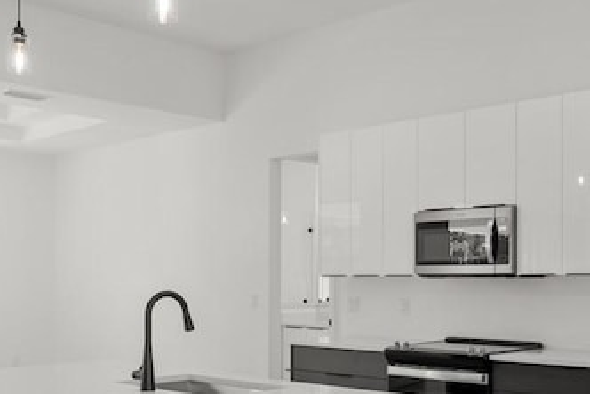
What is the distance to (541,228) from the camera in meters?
4.27

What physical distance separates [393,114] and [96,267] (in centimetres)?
402

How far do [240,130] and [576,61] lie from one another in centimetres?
287

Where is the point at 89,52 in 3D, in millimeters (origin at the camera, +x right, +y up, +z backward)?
(-1412, 996, -5855)

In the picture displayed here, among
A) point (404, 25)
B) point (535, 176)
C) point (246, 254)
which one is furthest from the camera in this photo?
point (246, 254)

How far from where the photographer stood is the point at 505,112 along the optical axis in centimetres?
445

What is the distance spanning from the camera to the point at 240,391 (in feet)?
10.6

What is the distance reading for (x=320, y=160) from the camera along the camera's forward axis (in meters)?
5.55

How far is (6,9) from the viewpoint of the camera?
214 inches

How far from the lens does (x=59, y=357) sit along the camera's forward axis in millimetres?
8715

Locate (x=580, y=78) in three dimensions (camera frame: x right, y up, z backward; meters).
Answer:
(1.57, 0.65, -4.41)

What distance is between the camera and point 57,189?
8.98 m

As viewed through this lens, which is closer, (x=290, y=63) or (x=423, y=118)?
(x=423, y=118)

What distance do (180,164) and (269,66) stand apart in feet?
4.40

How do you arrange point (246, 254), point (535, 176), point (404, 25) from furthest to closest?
point (246, 254) → point (404, 25) → point (535, 176)

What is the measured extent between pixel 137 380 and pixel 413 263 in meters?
2.21

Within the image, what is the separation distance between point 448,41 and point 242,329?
270 centimetres

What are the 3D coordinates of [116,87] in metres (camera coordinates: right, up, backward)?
(-1.27, 0.77, -6.00)

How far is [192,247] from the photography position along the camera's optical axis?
688 centimetres

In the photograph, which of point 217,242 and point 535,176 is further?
point 217,242

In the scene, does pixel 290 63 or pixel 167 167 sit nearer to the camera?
pixel 290 63

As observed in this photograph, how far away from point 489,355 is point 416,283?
46.8 inches

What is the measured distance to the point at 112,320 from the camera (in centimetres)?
790
